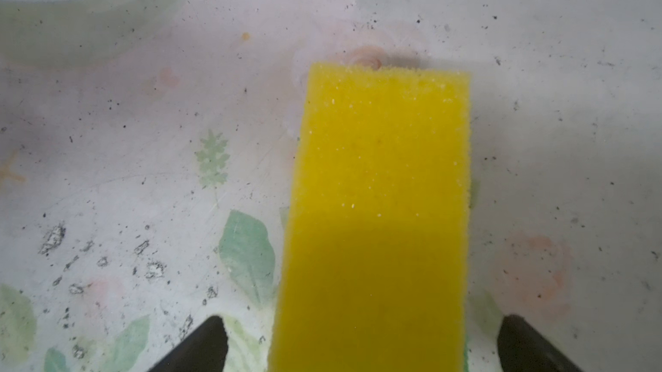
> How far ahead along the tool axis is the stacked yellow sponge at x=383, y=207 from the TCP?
Approximately 2.9 cm
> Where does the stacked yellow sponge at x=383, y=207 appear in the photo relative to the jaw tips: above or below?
Above
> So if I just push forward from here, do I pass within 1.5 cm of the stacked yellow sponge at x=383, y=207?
No
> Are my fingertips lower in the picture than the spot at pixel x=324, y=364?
No
